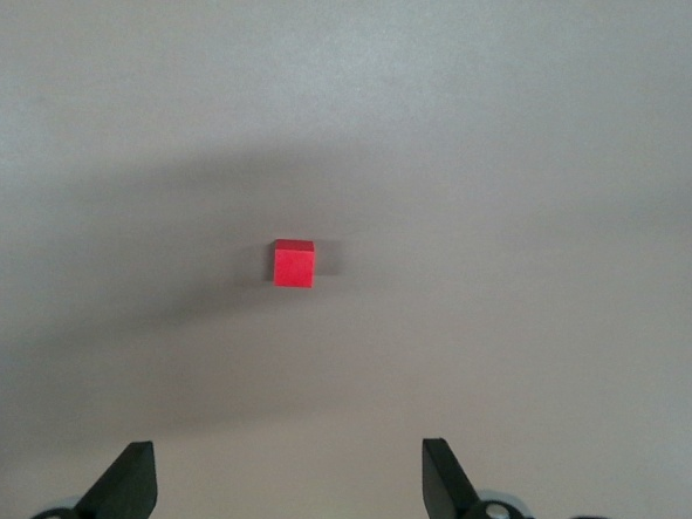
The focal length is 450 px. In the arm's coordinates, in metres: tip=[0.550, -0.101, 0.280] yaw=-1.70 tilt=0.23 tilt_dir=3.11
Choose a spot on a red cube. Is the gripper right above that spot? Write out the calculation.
Red cube: at (292, 264)
Spot straight below the gripper: (297, 255)
Gap right in the picture ≈ -0.006 m
Gap up in the picture ≈ -0.008 m
Picture right, in the arm's axes = (cos(yaw), sin(yaw)) = (cos(-1.70), sin(-1.70)) = (-0.129, -0.992)
Picture up, in the arm's axes = (-sin(yaw), cos(yaw)) = (0.992, -0.129)
Move = gap right × picture right + gap up × picture up = -0.006 × (-0.129, -0.992) + (-0.008) × (0.992, -0.129) = (-0.007, 0.007) m
Goal = tip + move = (0.550, -0.101) + (-0.007, 0.007) = (0.543, -0.094) m
Distance to move = √((-0.007)² + 0.007²) = 0.010 m
Lined up (within 0.02 m)? 0.010 < 0.02, so yes
